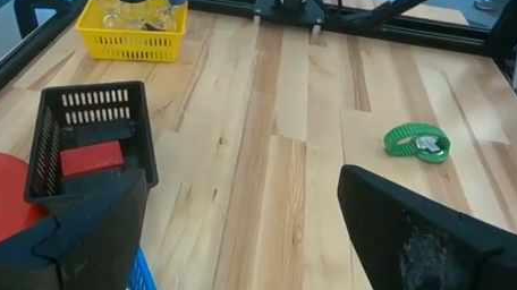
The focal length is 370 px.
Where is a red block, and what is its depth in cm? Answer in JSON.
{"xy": [92, 158], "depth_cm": 38.6}
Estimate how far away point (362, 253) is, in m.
0.093
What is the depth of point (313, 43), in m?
0.626
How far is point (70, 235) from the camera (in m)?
0.065
